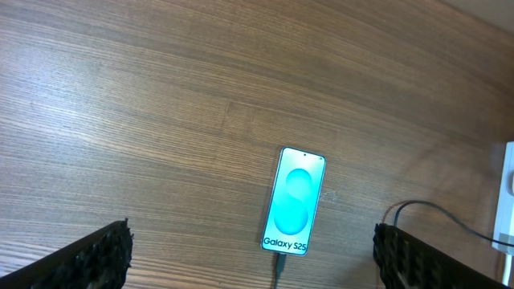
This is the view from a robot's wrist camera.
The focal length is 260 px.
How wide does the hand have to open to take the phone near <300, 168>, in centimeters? 6.9 cm
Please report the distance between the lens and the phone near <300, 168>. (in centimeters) 37.5 cm
